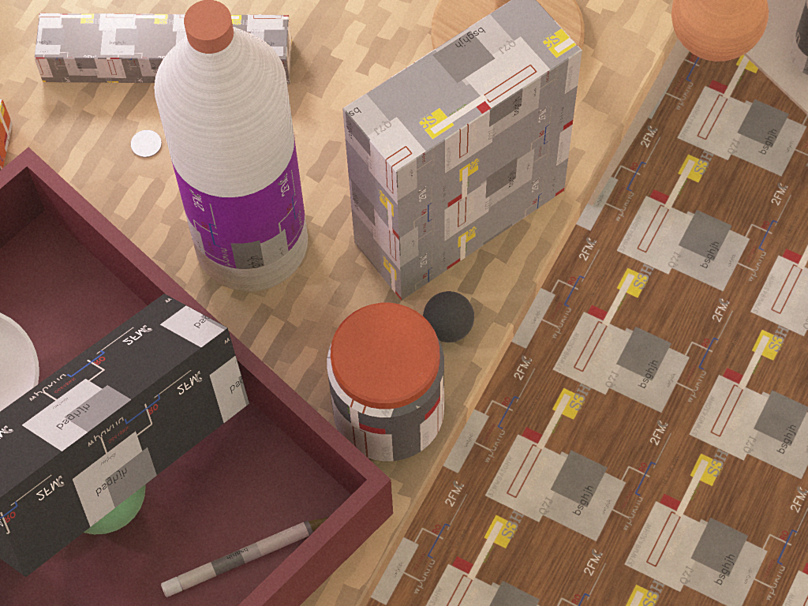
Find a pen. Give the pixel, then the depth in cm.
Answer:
(241, 557), 136.9 cm

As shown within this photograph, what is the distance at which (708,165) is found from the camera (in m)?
2.58

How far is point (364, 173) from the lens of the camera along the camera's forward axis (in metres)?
1.35

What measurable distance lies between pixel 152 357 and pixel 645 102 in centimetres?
135.9

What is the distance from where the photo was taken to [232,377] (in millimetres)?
1339

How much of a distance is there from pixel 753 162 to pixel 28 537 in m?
1.55

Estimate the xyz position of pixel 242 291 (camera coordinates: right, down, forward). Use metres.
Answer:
(-0.124, -0.009, 1.471)

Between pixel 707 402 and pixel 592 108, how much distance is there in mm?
978

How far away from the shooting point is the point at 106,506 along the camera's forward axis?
1.29 metres

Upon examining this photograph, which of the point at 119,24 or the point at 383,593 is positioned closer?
the point at 119,24

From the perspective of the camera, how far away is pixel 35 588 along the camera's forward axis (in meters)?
1.37

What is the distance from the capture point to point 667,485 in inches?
94.24

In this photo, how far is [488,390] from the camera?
2.45 metres

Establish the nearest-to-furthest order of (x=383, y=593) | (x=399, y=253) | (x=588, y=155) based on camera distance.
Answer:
(x=399, y=253) → (x=588, y=155) → (x=383, y=593)

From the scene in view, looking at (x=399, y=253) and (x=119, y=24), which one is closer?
(x=399, y=253)

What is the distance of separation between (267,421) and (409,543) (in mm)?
974

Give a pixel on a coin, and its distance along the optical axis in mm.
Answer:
(146,144), 1523 mm

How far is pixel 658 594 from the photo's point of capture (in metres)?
2.34

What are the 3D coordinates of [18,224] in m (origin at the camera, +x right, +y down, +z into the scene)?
(-0.298, -0.061, 1.482)
